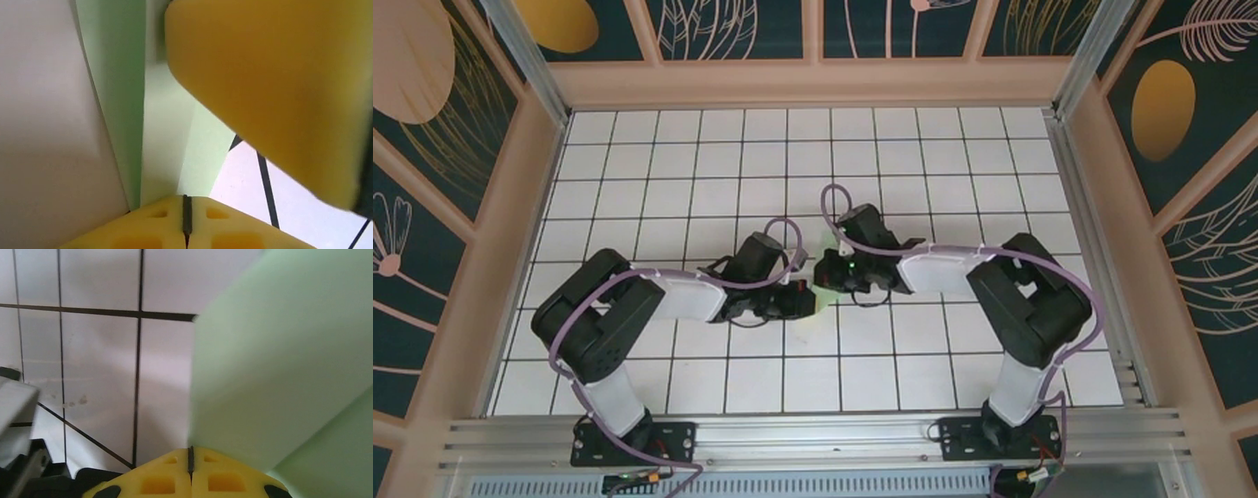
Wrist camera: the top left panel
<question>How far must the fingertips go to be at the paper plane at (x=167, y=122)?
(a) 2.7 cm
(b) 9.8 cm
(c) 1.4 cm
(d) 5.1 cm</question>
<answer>a</answer>
